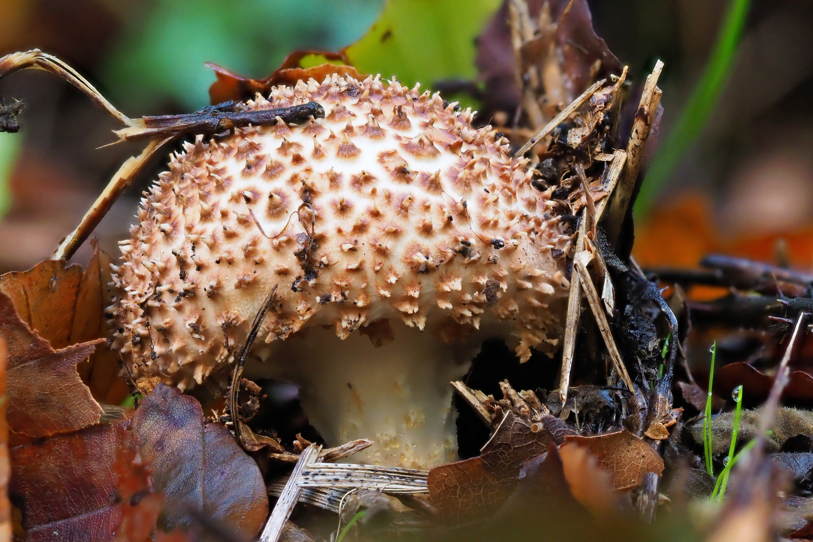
Q: What depth does the camera see the white mushroom stem at (376, 390) at? No need to be exact. Say it as you would aloud.
A: Fourteen centimetres
Q: What's the end-to-end length of the dark wet twig at (218, 120)? No need to be exact. Say it as you would aloud.
A: Three centimetres
Q: Which one is deeper in the image, the broken twig at (633, 154) or the green grass blade at (708, 417)?
A: The broken twig
